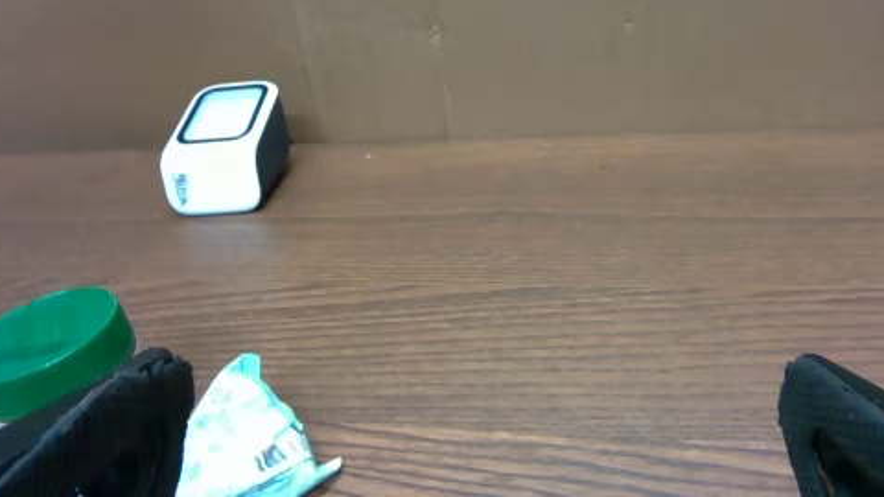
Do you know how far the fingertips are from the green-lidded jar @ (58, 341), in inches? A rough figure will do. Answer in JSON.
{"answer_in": 11}
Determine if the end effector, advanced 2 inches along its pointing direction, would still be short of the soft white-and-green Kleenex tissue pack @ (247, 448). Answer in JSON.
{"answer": true}
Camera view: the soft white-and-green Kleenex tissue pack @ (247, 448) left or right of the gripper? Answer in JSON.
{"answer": "left"}
